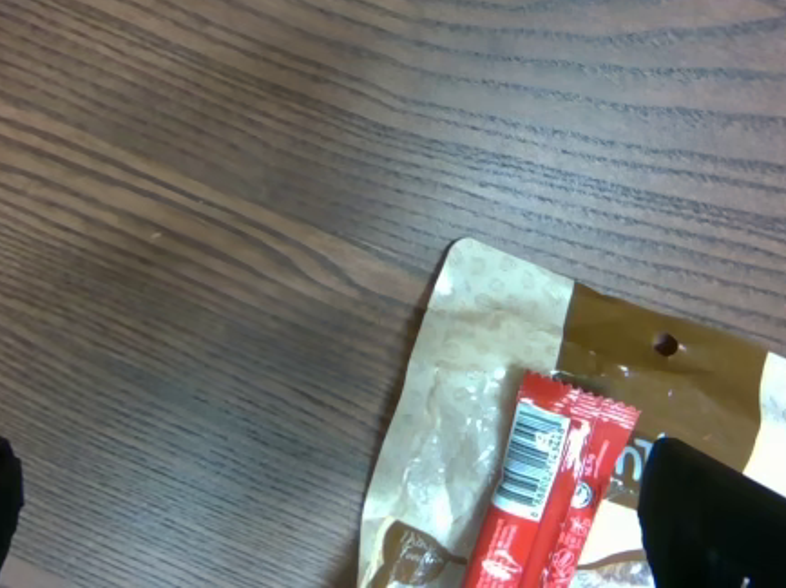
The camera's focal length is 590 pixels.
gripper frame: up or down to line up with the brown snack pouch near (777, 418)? In the gripper's own frame, the vertical direction toward the brown snack pouch near (777, 418) is down.
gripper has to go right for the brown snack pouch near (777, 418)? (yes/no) yes
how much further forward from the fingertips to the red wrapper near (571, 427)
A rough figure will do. Along where the gripper points, the separation between its tips and the red wrapper near (571, 427) is 6cm.
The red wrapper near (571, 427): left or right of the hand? For alignment with the red wrapper near (571, 427), the direction of travel is right.
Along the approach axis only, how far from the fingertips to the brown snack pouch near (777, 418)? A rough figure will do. Moving straight along its axis, the tool tip reaches the level of the brown snack pouch near (777, 418) after 8cm.
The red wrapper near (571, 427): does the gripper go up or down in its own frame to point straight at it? In the gripper frame, the vertical direction toward the red wrapper near (571, 427) is down.
